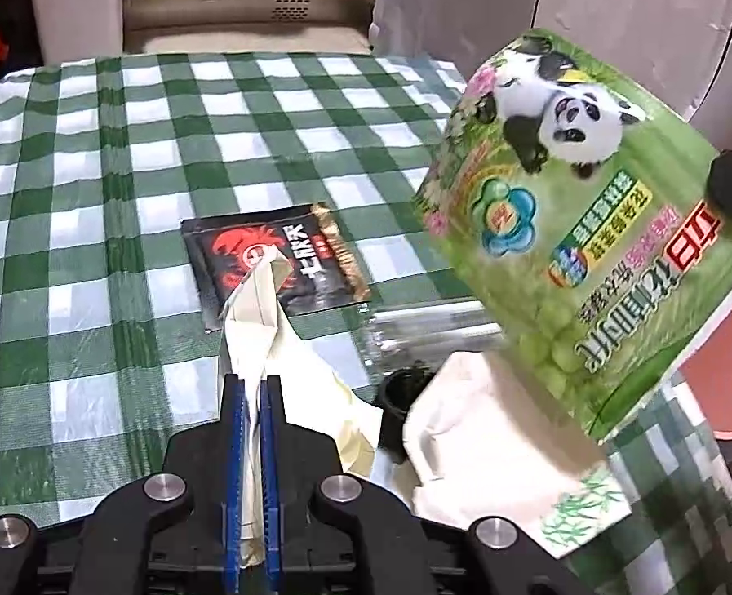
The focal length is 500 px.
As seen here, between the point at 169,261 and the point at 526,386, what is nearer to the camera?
the point at 526,386

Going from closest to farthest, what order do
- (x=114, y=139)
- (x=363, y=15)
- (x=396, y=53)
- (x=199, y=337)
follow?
(x=199, y=337) < (x=114, y=139) < (x=396, y=53) < (x=363, y=15)

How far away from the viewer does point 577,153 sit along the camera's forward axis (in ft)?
0.50

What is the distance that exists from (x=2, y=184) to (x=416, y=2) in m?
0.96

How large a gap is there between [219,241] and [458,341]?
140mm

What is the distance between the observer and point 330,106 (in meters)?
0.39

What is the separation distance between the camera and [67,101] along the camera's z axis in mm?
318

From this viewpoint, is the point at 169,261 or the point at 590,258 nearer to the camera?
the point at 590,258

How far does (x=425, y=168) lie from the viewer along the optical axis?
0.36 metres

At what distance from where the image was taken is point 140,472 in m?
0.18

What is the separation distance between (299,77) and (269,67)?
0.03 meters

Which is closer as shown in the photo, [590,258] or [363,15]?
[590,258]

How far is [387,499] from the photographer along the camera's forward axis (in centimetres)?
8.1

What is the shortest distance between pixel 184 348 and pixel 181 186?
0.12 m

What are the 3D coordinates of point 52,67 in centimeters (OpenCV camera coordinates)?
(-26.9, -20.6, 34.7)

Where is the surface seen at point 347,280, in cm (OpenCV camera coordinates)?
(-1.0, -0.9, 27.1)

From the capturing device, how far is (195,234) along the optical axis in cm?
26.5

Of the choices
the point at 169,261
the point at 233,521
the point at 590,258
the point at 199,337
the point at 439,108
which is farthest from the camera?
the point at 439,108

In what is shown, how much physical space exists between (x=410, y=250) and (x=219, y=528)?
0.793 ft

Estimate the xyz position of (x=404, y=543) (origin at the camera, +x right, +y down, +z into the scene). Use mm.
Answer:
(8, 38, 71)

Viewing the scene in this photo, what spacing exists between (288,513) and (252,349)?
6.5 cm

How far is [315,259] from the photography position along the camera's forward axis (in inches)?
10.69

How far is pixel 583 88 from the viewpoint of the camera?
15.0 cm
